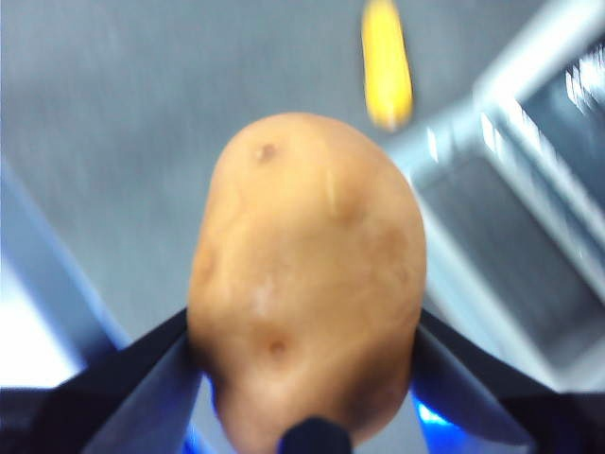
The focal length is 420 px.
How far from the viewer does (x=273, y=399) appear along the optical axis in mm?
80

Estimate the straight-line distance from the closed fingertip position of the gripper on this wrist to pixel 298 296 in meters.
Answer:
0.05

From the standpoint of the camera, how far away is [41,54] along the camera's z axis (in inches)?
16.60

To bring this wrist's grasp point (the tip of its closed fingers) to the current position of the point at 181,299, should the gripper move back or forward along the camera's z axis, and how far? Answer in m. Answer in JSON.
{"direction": "forward", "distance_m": 0.253}

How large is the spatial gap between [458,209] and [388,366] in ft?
1.18

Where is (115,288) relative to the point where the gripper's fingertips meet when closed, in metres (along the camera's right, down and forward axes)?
(-0.174, 0.030, 0.251)

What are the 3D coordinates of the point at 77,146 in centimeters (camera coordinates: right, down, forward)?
(-22.0, -7.5, 40.6)

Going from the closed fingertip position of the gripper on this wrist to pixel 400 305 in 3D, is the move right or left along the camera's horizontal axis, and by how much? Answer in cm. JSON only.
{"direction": "right", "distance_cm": 1.9}

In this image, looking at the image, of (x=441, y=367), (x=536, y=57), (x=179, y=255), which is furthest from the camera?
(x=179, y=255)

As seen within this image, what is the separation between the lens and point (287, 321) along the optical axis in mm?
80

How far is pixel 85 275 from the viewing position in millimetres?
384

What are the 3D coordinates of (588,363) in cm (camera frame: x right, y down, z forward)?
(26.5, 13.2, 40.7)

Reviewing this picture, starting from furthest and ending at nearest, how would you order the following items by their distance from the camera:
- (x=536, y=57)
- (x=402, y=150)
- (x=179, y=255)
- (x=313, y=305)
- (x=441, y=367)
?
(x=402, y=150) → (x=179, y=255) → (x=536, y=57) → (x=441, y=367) → (x=313, y=305)

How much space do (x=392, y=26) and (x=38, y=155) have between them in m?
0.36

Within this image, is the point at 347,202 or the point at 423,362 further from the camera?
the point at 423,362

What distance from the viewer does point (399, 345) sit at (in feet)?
0.31

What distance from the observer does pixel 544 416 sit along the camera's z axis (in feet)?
0.24

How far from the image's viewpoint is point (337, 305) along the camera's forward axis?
8.3 centimetres

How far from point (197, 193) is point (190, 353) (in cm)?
31.2

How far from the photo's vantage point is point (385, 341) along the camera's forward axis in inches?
3.50

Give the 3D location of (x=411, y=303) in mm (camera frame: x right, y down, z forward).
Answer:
(23, 17, 95)

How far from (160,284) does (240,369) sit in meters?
0.33

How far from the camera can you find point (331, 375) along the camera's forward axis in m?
0.08

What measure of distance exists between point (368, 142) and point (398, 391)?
0.191ft

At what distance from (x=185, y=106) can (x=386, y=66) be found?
0.20 metres

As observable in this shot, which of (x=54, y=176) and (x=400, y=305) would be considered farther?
(x=54, y=176)
